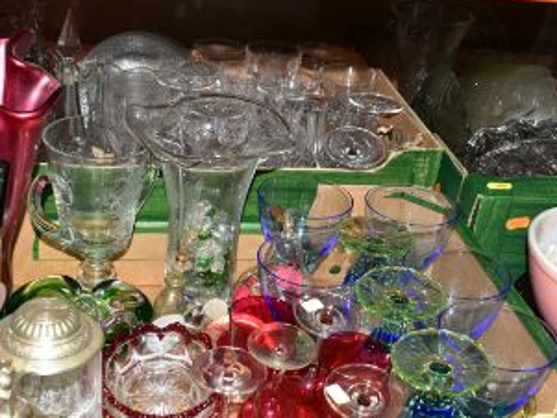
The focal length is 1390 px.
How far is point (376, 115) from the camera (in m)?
1.512
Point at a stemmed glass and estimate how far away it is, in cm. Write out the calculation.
Location: (91, 191)
Endpoints: (91, 113), (91, 289)
Span in pixels = 289 - 113 = 176 px
Real span ~ 16.7 cm
Depth = focal length * real span / span in pixels = 1390 * 16.7 / 176 = 131.9 cm
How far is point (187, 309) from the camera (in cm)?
133.7
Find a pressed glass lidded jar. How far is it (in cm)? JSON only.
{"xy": [47, 394], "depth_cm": 118.1}
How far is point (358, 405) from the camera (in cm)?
120.7
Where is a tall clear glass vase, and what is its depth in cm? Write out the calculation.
Location: (206, 184)
Endpoints: (191, 307), (217, 95)
Span in pixels = sqrt((217 - 191)**2 + (307 - 95)**2) = 214 px
Real span ~ 20.7 cm
Depth = focal length * real span / span in pixels = 1390 * 20.7 / 214 = 134.5 cm
